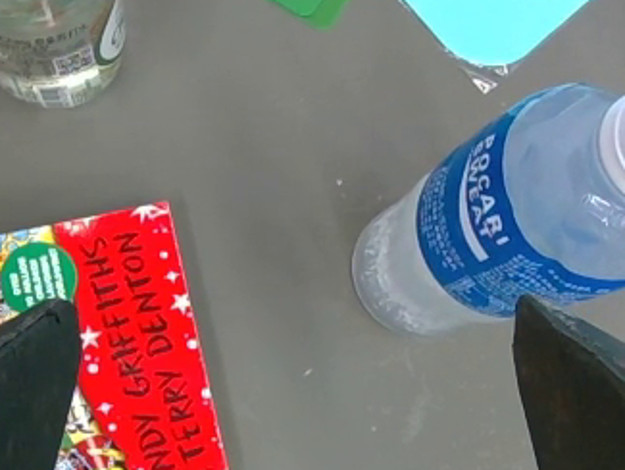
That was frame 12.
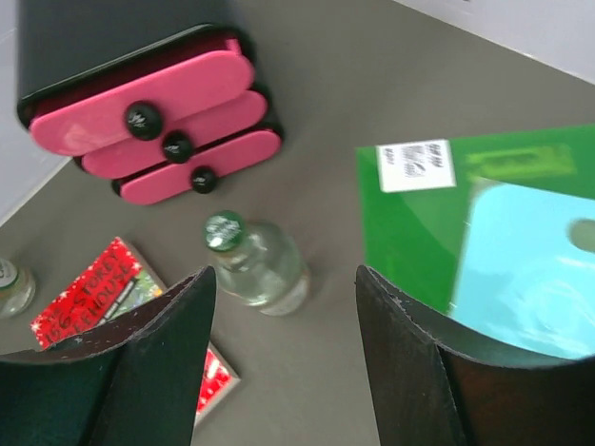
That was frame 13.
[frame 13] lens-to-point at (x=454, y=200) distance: 37 cm
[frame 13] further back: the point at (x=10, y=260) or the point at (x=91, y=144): the point at (x=10, y=260)
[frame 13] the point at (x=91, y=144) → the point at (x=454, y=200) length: 33 cm
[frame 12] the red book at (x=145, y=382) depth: 31 cm
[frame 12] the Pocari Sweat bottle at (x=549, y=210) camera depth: 20 cm
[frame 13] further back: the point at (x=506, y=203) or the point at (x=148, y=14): the point at (x=506, y=203)
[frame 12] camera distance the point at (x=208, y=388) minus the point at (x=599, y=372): 21 cm
